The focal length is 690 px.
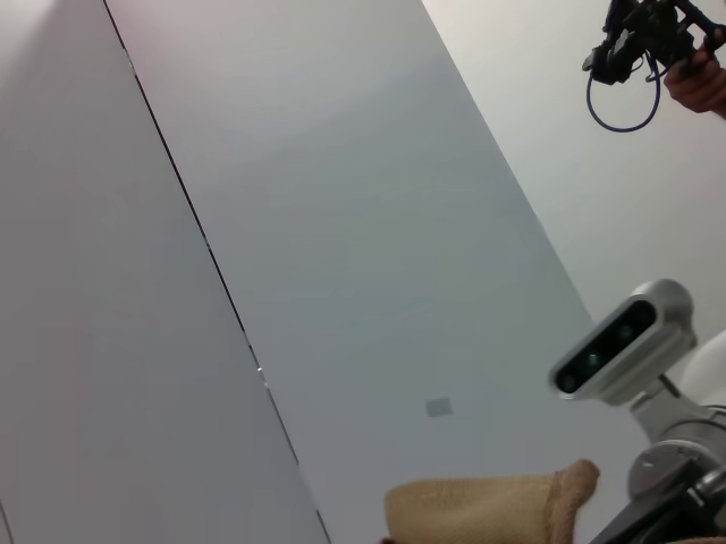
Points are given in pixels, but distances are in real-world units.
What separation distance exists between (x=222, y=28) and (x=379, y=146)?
27.8cm

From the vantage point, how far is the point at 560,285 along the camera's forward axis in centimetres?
80.8

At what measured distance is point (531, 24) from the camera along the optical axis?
146.8 cm

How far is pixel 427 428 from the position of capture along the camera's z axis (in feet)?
2.785

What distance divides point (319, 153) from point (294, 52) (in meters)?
0.139

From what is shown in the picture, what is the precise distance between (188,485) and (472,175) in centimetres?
47.8

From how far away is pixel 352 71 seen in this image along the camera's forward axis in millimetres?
892

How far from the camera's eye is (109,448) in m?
0.609

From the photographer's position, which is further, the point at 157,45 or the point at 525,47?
the point at 525,47

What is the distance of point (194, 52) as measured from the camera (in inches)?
37.65

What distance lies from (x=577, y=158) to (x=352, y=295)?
2.452 ft

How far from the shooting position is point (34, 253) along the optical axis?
2.085ft

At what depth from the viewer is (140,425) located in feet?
2.160

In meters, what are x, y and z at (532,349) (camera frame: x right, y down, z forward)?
(0.208, 0.088, 0.814)

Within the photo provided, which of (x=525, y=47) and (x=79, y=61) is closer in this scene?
(x=79, y=61)

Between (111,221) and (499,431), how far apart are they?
50.6cm

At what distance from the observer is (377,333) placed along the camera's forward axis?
0.871 m

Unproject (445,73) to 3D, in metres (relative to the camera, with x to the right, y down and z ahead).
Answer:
(0.111, -0.250, 0.859)

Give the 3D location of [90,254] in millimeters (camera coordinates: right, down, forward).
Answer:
(-270, -21, 708)

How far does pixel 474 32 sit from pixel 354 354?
100.5 cm

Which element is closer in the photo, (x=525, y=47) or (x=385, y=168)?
(x=385, y=168)
